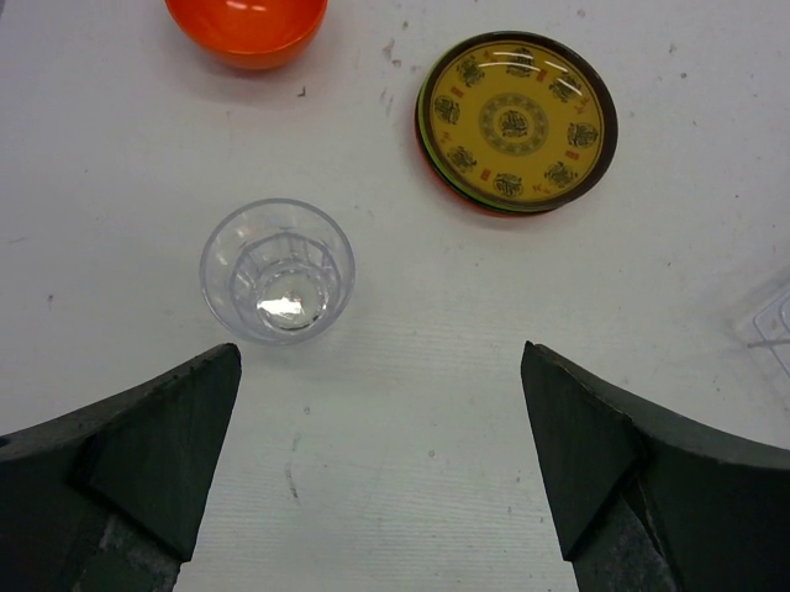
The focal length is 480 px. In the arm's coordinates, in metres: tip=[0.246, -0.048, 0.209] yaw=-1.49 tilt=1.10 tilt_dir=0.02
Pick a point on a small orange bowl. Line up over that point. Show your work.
Small orange bowl: at (251, 33)
Spot straight below the gripper: (354, 405)
Offset right in the picture ≈ -0.087 m
Offset up in the picture ≈ 0.276 m
Picture right, in the arm's axes = (cos(yaw), sin(yaw)) = (cos(-1.49), sin(-1.49)) = (0.081, -0.997)
Picture up, in the arm's axes = (-sin(yaw), cos(yaw)) = (0.997, 0.081)
Move = offset right × picture right + offset up × picture up = -0.087 × (0.081, -0.997) + 0.276 × (0.997, 0.081) = (0.268, 0.109) m
Target = tip + move = (0.246, -0.048) + (0.268, 0.109) = (0.514, 0.061) m
Distance to move = √(0.268² + 0.109²) = 0.289 m
Lined up already (within 0.02 m)? 0.289 ≥ 0.02, so no
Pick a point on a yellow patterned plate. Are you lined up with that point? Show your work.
Yellow patterned plate: at (516, 116)
Spot straight below the gripper: (354, 405)
Offset right in the picture ≈ 0.120 m
Offset up in the picture ≈ 0.220 m
Picture right, in the arm's axes = (cos(yaw), sin(yaw)) = (cos(-1.49), sin(-1.49)) = (0.081, -0.997)
Picture up, in the arm's axes = (-sin(yaw), cos(yaw)) = (0.997, 0.081)
Move = offset right × picture right + offset up × picture up = 0.120 × (0.081, -0.997) + 0.220 × (0.997, 0.081) = (0.229, -0.102) m
Target = tip + move = (0.246, -0.048) + (0.229, -0.102) = (0.475, -0.150) m
Distance to move = √(0.229² + (-0.102)²) = 0.251 m
Lined up (within 0.02 m)? 0.251 ≥ 0.02, so no
